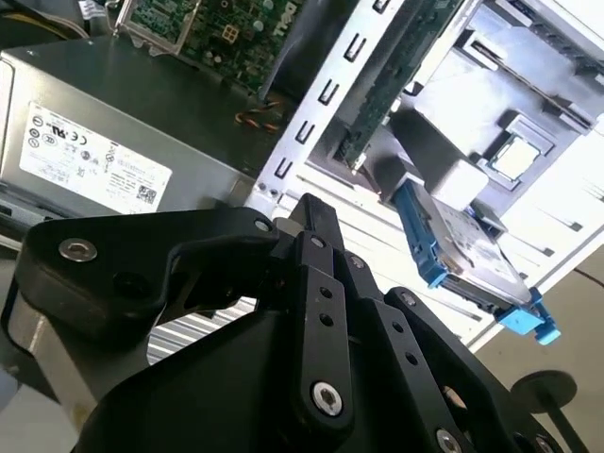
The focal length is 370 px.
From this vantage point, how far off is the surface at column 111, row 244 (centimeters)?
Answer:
8 centimeters.
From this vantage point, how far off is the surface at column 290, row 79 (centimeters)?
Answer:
19 centimeters.
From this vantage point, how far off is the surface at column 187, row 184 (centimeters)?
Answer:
22 centimeters.
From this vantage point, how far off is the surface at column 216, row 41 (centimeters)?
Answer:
30 centimeters.
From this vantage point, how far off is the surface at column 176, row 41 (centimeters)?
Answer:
29 centimeters.
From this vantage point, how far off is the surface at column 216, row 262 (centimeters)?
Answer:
10 centimeters.
